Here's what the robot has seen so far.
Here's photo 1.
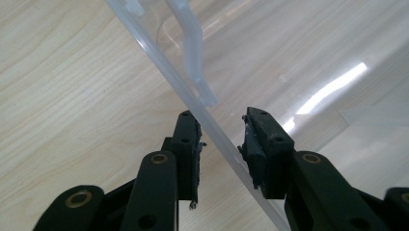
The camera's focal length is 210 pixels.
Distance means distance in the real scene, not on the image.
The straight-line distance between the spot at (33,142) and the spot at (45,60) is 7 cm.
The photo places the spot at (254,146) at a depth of 8 cm.
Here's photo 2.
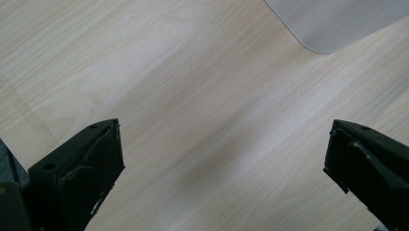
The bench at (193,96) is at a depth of 18 cm.
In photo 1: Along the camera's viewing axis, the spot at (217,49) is 19 cm out.
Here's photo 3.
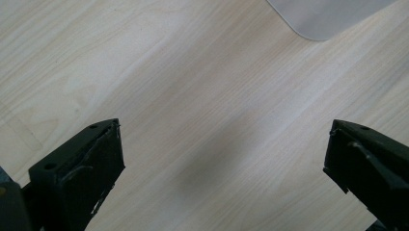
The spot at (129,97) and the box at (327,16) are 18 cm apart.
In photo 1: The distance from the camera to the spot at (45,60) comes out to 19 cm.
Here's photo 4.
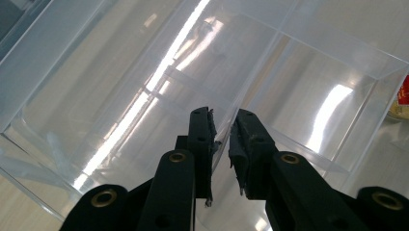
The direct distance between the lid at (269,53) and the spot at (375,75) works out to 14 cm.
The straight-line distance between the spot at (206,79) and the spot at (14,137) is 28 cm.
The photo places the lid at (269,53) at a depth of 30 cm.
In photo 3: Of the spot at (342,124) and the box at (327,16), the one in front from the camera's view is the spot at (342,124).
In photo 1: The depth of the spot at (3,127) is 19 cm.
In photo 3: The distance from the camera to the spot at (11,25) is 17 cm.
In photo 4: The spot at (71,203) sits 27 cm from the camera.
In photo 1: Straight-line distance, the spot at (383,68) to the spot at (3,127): 34 cm.
